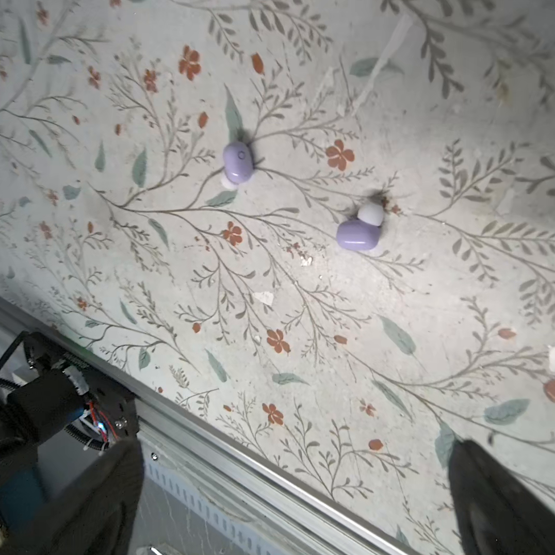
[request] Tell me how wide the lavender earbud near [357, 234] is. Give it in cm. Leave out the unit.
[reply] 1.8
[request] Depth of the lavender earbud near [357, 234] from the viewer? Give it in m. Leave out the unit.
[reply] 0.168
